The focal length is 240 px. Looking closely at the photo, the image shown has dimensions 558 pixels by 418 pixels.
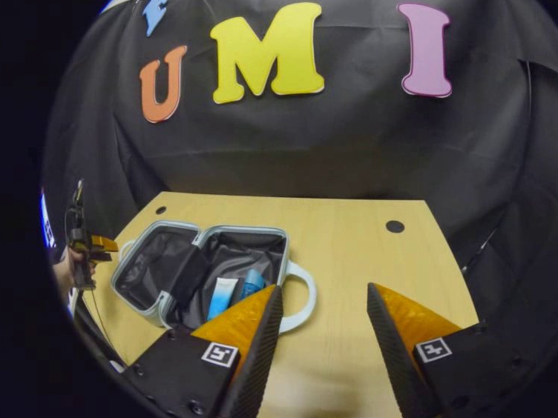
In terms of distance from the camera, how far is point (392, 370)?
0.254 ft

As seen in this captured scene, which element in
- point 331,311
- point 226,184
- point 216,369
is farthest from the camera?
point 226,184

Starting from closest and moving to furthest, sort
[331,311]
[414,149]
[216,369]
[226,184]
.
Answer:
[216,369] → [331,311] → [414,149] → [226,184]

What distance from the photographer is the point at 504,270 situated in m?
0.65

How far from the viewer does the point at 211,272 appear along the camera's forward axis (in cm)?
51.6

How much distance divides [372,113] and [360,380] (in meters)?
0.74

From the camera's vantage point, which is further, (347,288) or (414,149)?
(414,149)

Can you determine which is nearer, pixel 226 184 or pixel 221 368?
pixel 221 368

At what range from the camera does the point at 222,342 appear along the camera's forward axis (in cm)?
9.3

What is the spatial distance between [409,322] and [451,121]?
2.450 ft

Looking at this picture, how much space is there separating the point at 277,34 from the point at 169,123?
0.51 m

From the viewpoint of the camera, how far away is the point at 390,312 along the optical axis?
107mm

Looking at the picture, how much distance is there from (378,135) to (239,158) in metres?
0.46

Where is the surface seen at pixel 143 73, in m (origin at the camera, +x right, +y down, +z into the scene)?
(-0.562, -0.588, 0.698)

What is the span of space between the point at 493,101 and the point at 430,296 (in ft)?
2.29

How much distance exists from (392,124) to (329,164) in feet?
0.82

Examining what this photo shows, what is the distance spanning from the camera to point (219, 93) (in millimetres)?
690

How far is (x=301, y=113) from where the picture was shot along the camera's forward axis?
0.68 metres

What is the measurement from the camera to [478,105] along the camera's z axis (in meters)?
0.50

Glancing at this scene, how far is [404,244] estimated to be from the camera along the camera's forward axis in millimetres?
553

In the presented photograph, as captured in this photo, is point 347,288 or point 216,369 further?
point 347,288

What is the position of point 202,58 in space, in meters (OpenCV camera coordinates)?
(-0.277, -0.554, 0.635)

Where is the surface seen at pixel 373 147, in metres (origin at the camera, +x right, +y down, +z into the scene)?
(0.284, -0.219, 0.685)
